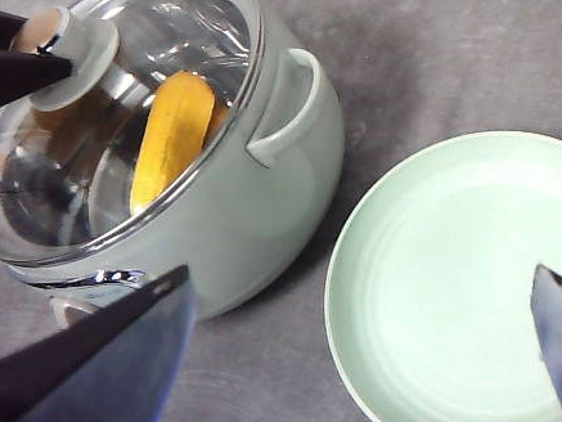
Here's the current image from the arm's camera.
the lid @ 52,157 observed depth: 0.436 meters
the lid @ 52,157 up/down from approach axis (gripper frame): 0.078 meters down
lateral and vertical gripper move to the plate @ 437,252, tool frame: 0.049 meters to the right / 0.117 meters down
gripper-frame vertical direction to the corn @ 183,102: down
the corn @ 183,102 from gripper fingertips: 0.343 meters
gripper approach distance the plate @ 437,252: 0.219 meters
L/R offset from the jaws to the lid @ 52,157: 0.232 meters to the left
